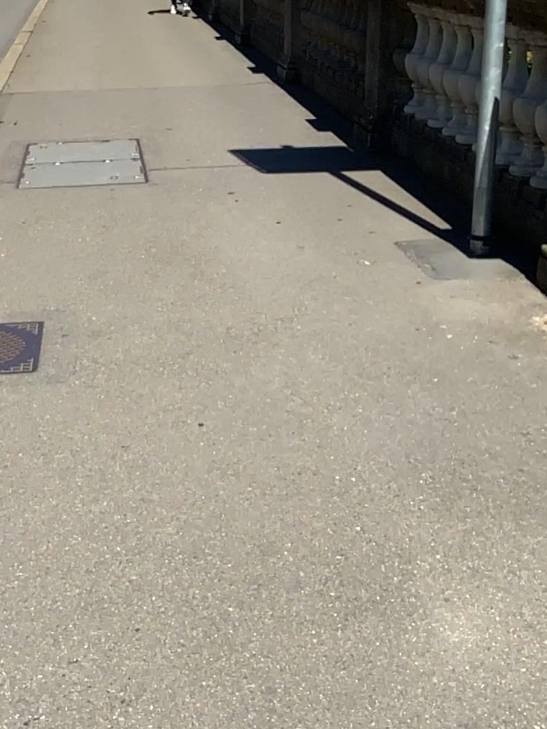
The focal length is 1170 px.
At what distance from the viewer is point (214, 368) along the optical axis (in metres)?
3.69

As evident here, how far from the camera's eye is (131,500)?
9.38 ft

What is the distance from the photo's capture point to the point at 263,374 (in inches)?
144

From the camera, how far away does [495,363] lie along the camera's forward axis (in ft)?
12.3

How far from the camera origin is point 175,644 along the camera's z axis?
2315 millimetres

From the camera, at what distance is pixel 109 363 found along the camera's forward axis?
3.72 metres

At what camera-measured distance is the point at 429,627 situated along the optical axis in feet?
7.77

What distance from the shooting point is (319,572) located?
101 inches

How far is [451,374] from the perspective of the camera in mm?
3659
